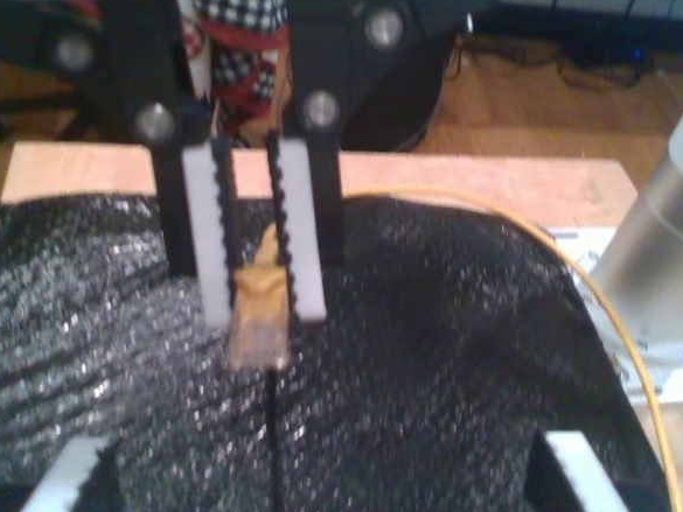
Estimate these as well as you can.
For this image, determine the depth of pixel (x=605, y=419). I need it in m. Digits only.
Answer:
0.426
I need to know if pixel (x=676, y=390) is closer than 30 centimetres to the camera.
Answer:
no
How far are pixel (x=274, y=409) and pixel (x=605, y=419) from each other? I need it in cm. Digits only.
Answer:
19.7
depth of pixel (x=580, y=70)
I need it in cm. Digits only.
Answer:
237.6
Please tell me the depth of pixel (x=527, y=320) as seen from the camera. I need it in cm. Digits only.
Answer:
46.9
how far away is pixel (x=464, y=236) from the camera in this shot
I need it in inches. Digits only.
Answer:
20.2
